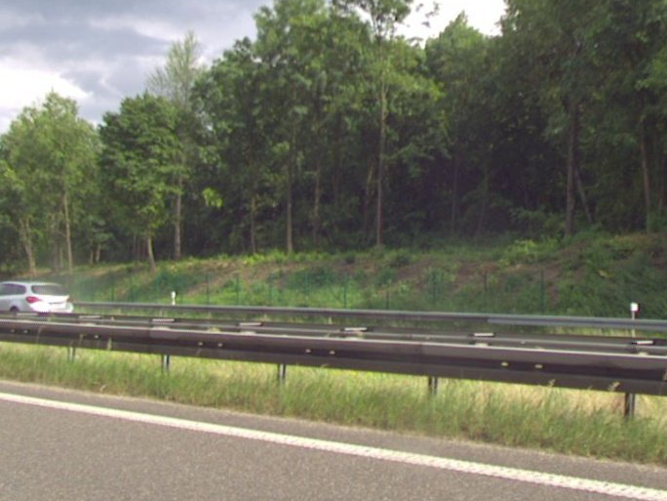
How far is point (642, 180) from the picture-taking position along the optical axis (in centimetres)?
4724

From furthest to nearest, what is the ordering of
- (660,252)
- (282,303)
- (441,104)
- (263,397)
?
(441,104) > (282,303) > (660,252) > (263,397)

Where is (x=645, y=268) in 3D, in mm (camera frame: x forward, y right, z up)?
(35771, 11389, -623)

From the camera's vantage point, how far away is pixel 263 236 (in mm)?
76902

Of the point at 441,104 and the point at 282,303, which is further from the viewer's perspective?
the point at 441,104

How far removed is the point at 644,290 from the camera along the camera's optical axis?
34385 mm

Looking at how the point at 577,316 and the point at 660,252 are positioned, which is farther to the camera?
the point at 660,252

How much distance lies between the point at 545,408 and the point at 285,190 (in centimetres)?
6140

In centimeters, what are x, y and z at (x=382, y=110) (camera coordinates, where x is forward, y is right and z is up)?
(5919, 298, 820)

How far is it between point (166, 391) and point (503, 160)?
54.6 metres

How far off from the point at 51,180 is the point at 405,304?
43816mm

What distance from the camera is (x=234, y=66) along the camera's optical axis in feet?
208

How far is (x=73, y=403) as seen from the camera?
11.5 meters

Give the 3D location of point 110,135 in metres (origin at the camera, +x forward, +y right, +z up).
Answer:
(61.76, -14.19, 7.14)

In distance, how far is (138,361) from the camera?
14.3 metres

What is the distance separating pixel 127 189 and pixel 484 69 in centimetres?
2314

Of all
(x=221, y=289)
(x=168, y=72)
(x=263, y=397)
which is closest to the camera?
(x=263, y=397)

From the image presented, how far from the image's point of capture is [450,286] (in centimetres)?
4163

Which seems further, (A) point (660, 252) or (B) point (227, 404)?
(A) point (660, 252)

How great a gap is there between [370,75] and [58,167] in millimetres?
27901

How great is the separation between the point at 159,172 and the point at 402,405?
178ft

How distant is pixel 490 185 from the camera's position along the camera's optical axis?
205 feet

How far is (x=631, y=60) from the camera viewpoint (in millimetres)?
42149
